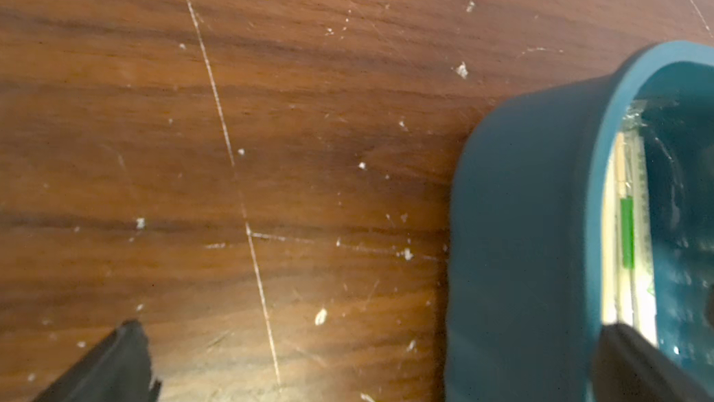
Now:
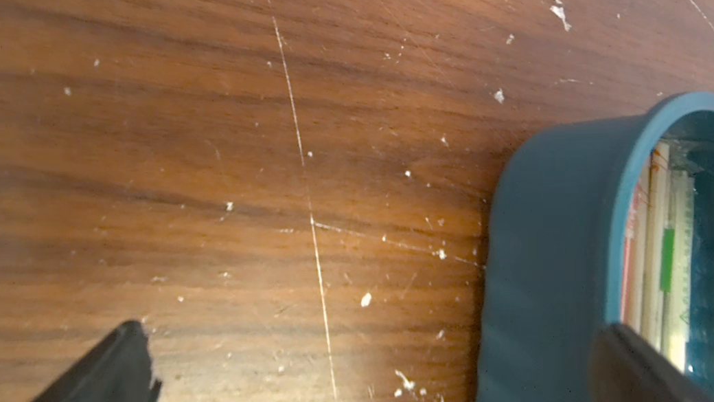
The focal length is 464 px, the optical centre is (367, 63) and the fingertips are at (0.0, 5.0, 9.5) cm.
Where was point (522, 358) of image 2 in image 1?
[491, 364]
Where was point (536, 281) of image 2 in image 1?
[504, 274]
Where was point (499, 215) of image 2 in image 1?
[458, 203]
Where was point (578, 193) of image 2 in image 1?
[547, 168]
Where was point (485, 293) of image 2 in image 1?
[449, 294]
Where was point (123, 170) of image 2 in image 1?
out of view
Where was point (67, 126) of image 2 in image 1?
out of view
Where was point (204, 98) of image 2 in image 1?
[99, 93]
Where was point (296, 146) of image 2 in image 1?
[223, 143]
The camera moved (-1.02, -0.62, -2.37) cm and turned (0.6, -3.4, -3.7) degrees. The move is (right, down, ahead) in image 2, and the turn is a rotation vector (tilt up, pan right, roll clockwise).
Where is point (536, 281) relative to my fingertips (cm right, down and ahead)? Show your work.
In image 1: (504, 274)
Lens distortion: small, but non-square pixels can throw off triangulation
Depth by eye ~ 15.3 cm
Right of the camera ~ 5.5 cm
Down from the camera ~ 6.7 cm
Offset = (right, down, depth) - fingertips = (5.5, 6.7, 15.3) - (0.0, 5.0, 9.5) = (5.5, 1.7, 5.8) cm
Between the fingers? no
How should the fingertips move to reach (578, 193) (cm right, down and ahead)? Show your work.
In image 1: (547, 168)
Lens distortion: small
Corrected for the turn = (547, 168) rotated by (-0.6, 3.4, 3.7) degrees = (572, 188)
Parallax in x = 572 - 578 = -6 px, too small to triangulate
Depth by eye ~ 14.6 cm
Right of the camera ~ 6.6 cm
Down from the camera ~ 3.8 cm
Offset = (right, down, depth) - fingertips = (6.6, 3.8, 14.6) - (0.0, 5.0, 9.5) = (6.6, -1.2, 5.1) cm
Between the fingers? no
